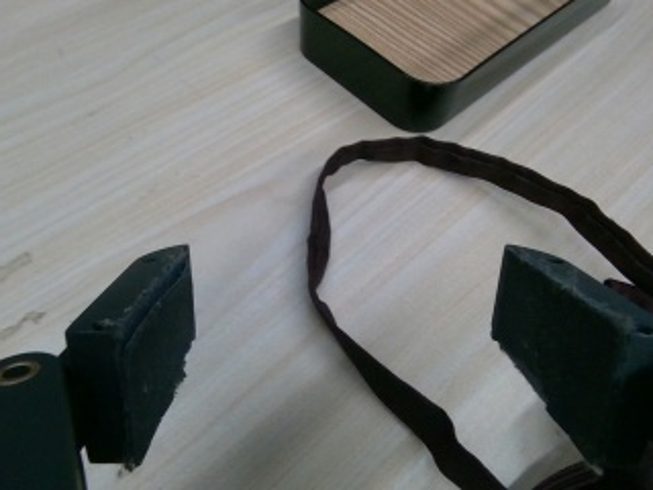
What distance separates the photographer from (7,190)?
0.183 meters

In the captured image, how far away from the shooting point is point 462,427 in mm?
152

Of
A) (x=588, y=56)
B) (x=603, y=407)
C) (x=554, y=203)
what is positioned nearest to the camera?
(x=603, y=407)

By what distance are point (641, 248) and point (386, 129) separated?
11.9cm

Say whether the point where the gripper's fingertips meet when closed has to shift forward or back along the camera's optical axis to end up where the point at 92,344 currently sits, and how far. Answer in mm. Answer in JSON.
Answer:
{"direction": "back", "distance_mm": 50}

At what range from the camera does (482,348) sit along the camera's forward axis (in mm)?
167

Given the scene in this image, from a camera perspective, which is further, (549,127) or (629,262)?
(549,127)

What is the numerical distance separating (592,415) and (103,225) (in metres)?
0.175

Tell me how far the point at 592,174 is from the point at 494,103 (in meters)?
0.059

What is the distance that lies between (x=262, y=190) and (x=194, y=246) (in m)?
0.039

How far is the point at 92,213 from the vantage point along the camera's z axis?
18.1 cm

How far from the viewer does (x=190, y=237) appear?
179mm

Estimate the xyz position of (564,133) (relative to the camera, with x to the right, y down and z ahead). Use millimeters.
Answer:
(119, -56, 226)

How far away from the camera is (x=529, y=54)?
241 millimetres

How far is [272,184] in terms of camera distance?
195 millimetres

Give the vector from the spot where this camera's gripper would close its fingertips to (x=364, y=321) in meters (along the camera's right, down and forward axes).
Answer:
(0.009, 0.022, 0.055)

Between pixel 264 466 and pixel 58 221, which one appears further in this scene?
pixel 58 221

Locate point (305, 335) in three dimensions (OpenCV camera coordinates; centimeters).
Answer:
(-0.8, 3.3, 16.3)

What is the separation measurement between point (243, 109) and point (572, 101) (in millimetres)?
172

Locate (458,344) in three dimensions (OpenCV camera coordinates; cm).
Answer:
(4.9, 3.7, 16.6)

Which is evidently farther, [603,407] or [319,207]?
[319,207]

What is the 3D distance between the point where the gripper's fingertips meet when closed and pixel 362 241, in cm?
7.3

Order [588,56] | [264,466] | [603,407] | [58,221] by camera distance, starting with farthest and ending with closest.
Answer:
[588,56]
[58,221]
[264,466]
[603,407]

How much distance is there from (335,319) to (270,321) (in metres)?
0.025

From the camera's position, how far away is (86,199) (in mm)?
184

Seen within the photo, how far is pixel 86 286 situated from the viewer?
0.540 ft

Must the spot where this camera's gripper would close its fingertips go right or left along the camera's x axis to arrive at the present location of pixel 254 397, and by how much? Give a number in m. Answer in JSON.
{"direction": "left", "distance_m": 0.030}
